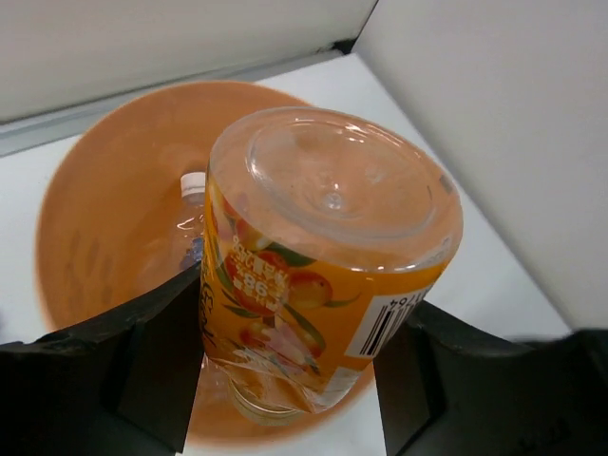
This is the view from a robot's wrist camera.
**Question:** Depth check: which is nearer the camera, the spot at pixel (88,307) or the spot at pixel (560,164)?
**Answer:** The spot at pixel (88,307)

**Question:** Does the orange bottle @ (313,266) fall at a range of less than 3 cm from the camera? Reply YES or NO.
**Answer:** NO

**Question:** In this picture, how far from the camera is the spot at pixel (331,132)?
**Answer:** 10.8 cm

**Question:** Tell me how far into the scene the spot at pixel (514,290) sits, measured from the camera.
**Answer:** 60.6 cm

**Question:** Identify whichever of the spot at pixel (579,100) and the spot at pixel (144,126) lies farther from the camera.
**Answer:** The spot at pixel (579,100)

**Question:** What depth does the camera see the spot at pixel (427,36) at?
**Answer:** 61.1 cm

